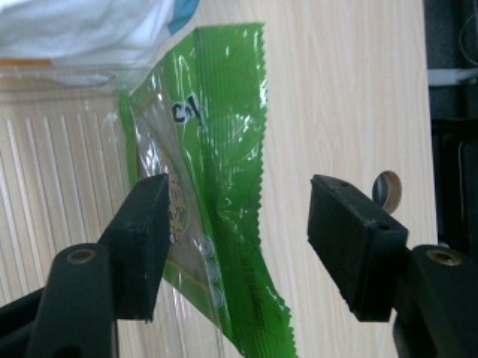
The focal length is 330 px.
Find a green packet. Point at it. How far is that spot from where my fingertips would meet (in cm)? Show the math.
Where the fingertips would meet: pixel (236, 203), depth ≈ 11.2 cm
Green packet: pixel (193, 112), depth ≈ 10.6 cm
Forward = object depth - fingertip depth = 10.6 - 11.2 = -0.6 cm
Right of the fingertips ≈ -1.5 cm
Down from the fingertips ≈ -3.0 cm
Distance = sqrt(forward^2 + right^2 + down^2) = sqrt((-0.6)^2 + (-1.5)^2 + (-3.0)^2) = 3.4 cm
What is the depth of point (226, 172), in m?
0.107
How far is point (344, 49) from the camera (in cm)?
31.2
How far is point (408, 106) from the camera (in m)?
0.357
